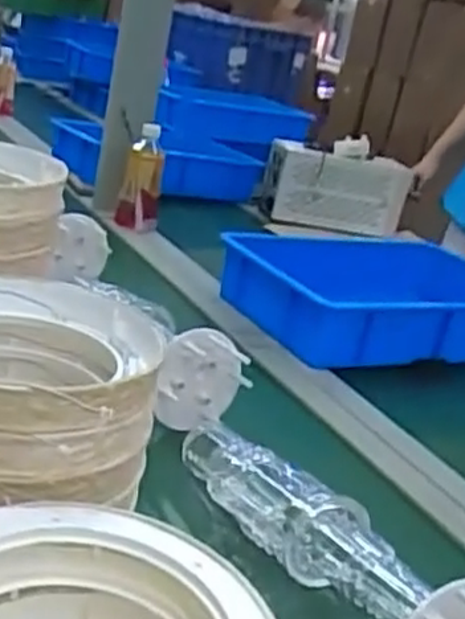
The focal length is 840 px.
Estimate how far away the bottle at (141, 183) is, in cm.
149.2
